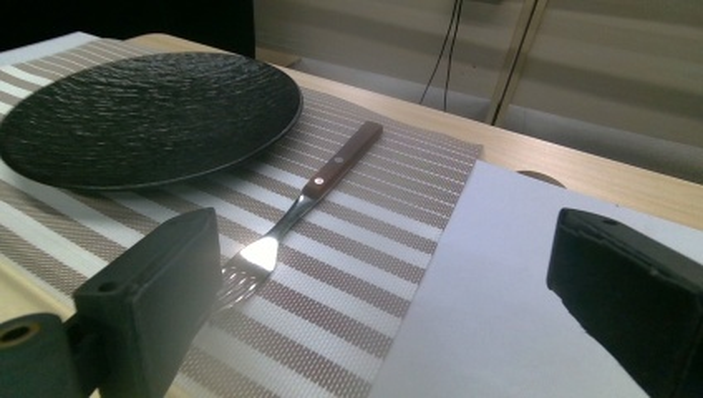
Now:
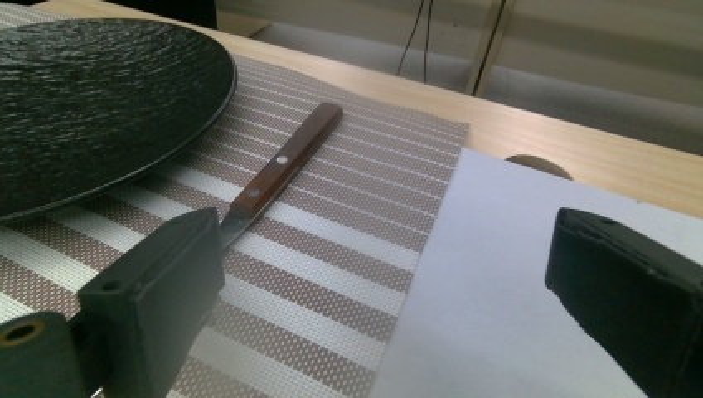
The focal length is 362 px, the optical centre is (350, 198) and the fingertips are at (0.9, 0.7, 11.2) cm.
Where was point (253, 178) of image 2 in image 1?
[316, 173]
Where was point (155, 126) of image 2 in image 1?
[241, 132]
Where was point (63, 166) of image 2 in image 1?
[179, 156]
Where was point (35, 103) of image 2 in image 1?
[150, 113]
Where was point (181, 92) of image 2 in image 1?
[258, 109]
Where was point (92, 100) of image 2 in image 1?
[190, 112]
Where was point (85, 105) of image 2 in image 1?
[186, 116]
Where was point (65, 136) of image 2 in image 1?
[176, 137]
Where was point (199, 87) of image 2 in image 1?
[272, 105]
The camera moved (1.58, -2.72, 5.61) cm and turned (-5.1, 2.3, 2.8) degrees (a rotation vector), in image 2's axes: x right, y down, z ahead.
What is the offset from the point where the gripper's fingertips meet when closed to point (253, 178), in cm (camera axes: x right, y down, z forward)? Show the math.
In image 1: (316, 173)
Lens distortion: small
Without the rotation = (316, 173) rotated by (5.1, -2.3, -2.8) degrees = (299, 142)
Parallax in x = 299 - 253 = 46 px
Pixels from centre = 299 - 350 = -51 px
Depth = (focal length × move right - pixels from centre × move ahead) / parallax = (362 × 1.58 - (-51) × 5.61) / 46 = (571.96 - (-286.11)) / 46 = 858.07 / 46 = 18.7 cm
Right of the camera = (x - centre x) × depth / focal length = (253 - 350) × 18.7 / 362 = -5.0 cm
Down from the camera = (y - centre y) × depth / focal length = (178 - 198) × 18.7 / 362 = -1.0 cm
From the fingertips = (right, down, depth) - fingertips = (-5.0, -1.0, 18.7) - (0.9, 0.7, 11.2) = (-5.9, -1.7, 7.5) cm
If I closed now, would that point be between the fingertips? no
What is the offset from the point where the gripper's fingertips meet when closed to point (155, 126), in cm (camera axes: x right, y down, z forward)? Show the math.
In image 1: (241, 132)
Lens distortion: small
Without the rotation = (241, 132) rotated by (5.1, -2.3, -2.8) degrees = (219, 103)
Parallax in x = 219 - 155 = 64 px
Pixels from centre = 219 - 350 = -131 px
Depth = (focal length × move right - pixels from centre × move ahead) / parallax = (362 × 1.58 - (-131) × 5.61) / 64 = (571.96 - (-734.91)) / 64 = 1306.87 / 64 = 20.4 cm
Right of the camera ≈ -11.1 cm
Down from the camera ≈ -4.1 cm
From the fingertips = (right, down, depth) - fingertips = (-11.1, -4.1, 20.4) - (0.9, 0.7, 11.2) = (-12.0, -4.8, 9.2) cm
If I closed now, would that point be between the fingertips? no
